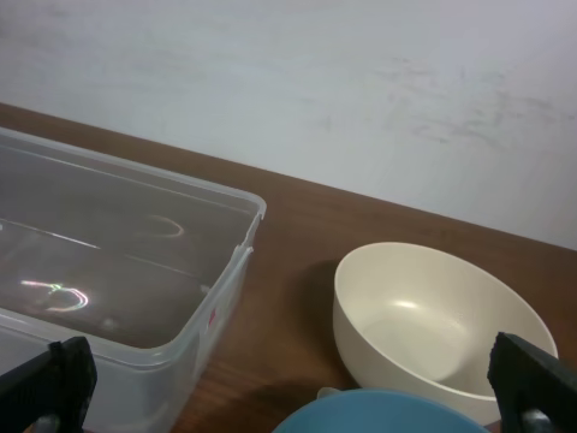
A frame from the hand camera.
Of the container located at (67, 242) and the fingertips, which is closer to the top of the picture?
The container located at (67, 242).
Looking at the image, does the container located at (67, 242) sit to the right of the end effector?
No.
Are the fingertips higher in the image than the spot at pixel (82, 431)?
Yes.
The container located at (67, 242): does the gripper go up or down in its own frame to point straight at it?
Down.
